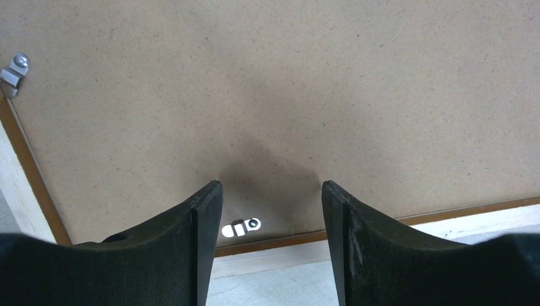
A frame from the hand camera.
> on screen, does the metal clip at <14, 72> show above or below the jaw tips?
above
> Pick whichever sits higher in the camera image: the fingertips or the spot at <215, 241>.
the fingertips
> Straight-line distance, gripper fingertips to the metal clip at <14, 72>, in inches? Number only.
5.6
